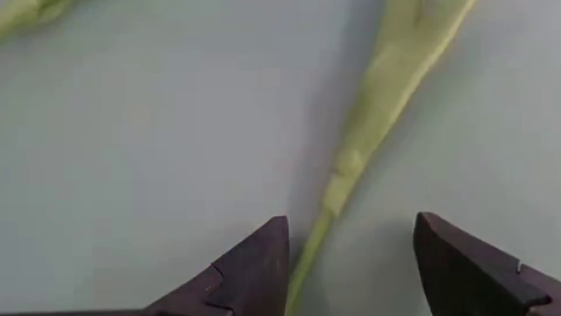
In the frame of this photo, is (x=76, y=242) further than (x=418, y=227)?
Yes

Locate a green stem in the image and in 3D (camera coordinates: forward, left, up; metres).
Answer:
(342,179), at (0.104, -0.017, -0.006)

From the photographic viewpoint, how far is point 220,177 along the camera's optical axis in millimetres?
115

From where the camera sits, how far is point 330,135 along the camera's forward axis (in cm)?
11.1

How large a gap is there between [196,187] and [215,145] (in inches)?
0.55

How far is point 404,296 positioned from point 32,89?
0.14 m

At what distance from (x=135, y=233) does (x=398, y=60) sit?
92 millimetres

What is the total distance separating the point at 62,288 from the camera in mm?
115

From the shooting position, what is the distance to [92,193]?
12.3 cm

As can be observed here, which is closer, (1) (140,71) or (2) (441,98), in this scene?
(2) (441,98)

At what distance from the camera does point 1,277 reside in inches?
4.75

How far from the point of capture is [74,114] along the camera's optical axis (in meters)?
0.14

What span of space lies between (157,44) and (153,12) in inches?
0.57

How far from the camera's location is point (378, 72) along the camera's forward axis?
110mm

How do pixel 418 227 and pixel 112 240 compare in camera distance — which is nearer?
pixel 418 227

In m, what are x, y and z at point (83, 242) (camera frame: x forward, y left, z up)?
(0.118, 0.057, -0.025)

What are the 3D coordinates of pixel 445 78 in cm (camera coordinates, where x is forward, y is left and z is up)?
(10.9, -4.9, 2.4)

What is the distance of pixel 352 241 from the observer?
9.9cm
